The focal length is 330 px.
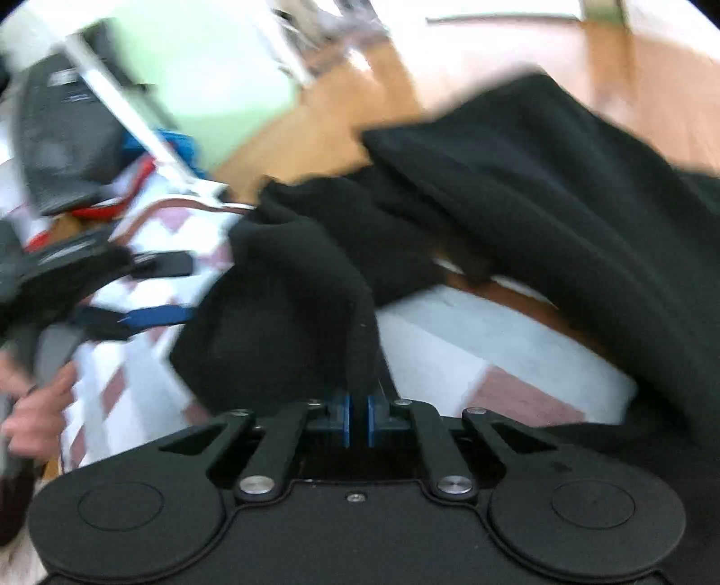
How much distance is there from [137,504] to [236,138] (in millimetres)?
927

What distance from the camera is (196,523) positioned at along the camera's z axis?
4.5cm

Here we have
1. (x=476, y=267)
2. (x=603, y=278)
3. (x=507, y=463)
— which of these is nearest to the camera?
(x=507, y=463)

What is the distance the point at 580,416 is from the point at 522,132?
0.643 ft

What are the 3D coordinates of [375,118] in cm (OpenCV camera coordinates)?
(3.8, -34.0, 52.3)

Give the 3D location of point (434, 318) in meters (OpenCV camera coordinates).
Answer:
(0.052, 0.003, 0.216)

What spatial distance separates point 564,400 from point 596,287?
6.5 cm

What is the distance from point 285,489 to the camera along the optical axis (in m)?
0.058

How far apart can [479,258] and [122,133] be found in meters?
0.823

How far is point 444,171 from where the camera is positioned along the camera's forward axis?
0.645 feet

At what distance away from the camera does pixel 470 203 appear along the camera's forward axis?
0.603 ft

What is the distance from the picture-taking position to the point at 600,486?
0.048 m

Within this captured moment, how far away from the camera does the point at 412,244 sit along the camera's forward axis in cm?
21.2

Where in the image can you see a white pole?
[130,117]

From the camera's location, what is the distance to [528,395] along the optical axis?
6.68 inches

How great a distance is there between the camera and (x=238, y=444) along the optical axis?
2.98 inches

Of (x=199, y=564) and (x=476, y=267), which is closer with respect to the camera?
(x=199, y=564)

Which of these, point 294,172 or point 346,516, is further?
point 294,172
